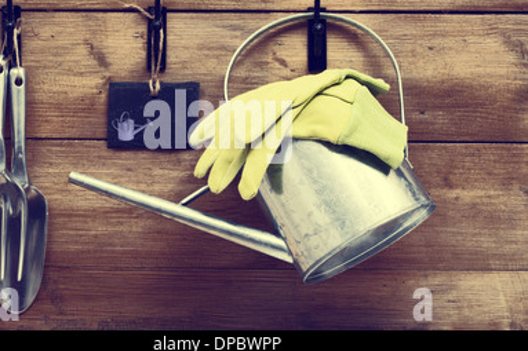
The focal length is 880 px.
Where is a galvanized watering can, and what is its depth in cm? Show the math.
Location: (312, 197)
Opposite edges: (69, 181), (428, 197)
Apparent span = sqrt((428 - 69)^2 + (197 - 181)^2) = 359 px
Physical span ≈ 35.9 cm
Depth = focal length * physical span / apparent span = 880 * 35.9 / 359 = 88.0 cm
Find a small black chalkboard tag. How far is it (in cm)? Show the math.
Location: (150, 114)
Opposite edges: (108, 121), (197, 109)
Apparent span = sqrt((197 - 108)^2 + (121 - 109)^2) = 90 px
Physical span ≈ 10.5 cm
Depth = focal length * physical span / apparent span = 880 * 10.5 / 90 = 102.7 cm
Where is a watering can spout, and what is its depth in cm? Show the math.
Location: (190, 216)
Opposite edges: (69, 175), (292, 260)
Apparent span = sqrt((292 - 69)^2 + (260 - 175)^2) = 239 px
Physical span ≈ 24.3 cm
Depth = focal length * physical span / apparent span = 880 * 24.3 / 239 = 89.5 cm
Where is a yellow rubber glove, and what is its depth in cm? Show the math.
Location: (273, 127)
Opposite edges: (196, 165), (381, 80)
Apparent span = sqrt((381 - 196)^2 + (165 - 80)^2) = 204 px
Physical span ≈ 20.6 cm
Depth = focal length * physical span / apparent span = 880 * 20.6 / 204 = 88.9 cm
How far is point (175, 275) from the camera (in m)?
1.02
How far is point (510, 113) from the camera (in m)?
1.03
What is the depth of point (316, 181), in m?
0.88
